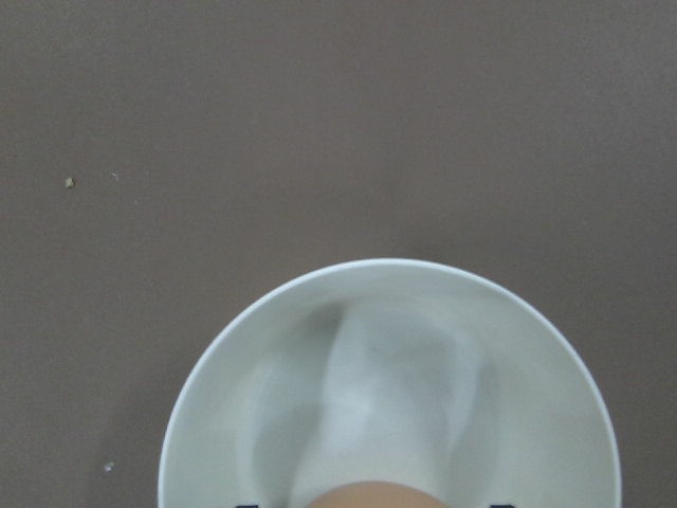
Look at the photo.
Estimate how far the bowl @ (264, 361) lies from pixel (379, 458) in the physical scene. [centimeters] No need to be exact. Roughly 5 cm.
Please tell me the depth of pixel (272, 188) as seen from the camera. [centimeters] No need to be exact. Roughly 18 cm.
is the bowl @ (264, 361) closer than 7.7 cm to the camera No.
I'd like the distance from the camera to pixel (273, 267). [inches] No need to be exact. Roughly 7 in.
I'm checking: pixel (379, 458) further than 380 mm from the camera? No.
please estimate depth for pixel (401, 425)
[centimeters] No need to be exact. Roughly 17 cm.
